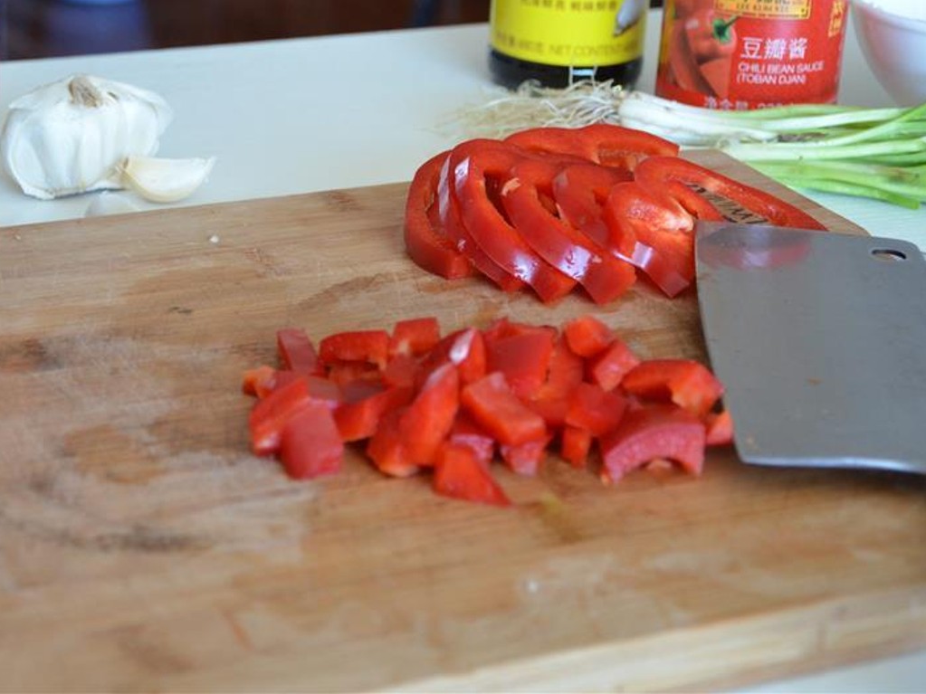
distance from camera to the sliced red pepper ring @ [720, 189]: 81.8 centimetres
spatial distance pixel [183, 338] to the sliced red pepper ring @ [720, 189]: 19.3 centimetres
the single garlic clove @ [165, 176] z-depth: 85.3 centimetres
pixel [237, 519] camera range: 66.0 centimetres
pixel [577, 213] depth value: 78.5 centimetres
estimated depth of pixel [199, 486]: 67.3 centimetres
distance camera to pixel [183, 338]: 74.1 centimetres
